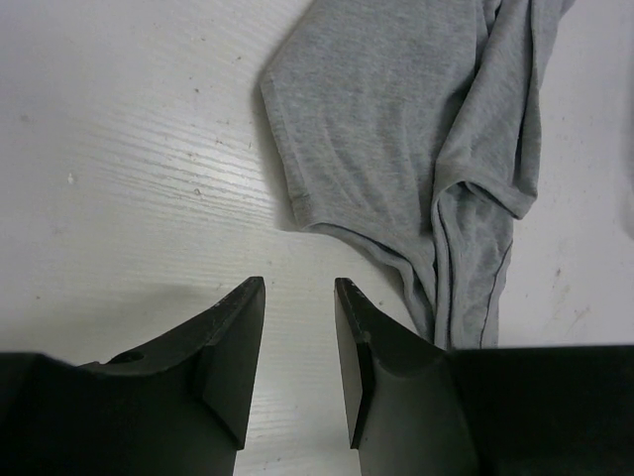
the point at (x=266, y=172) depth from viewpoint (mm) = 196
sensor-to-point at (x=234, y=184) distance (mm) = 186
depth to the grey hem at (x=396, y=110) (mm) = 248
proximity winner the point at (x=227, y=244) vs the point at (x=338, y=431) = point at (x=227, y=244)
the point at (x=267, y=361) depth (mm) = 201
the point at (x=339, y=448) range from camera (mm) = 233
depth at the point at (x=400, y=300) (mm) = 258
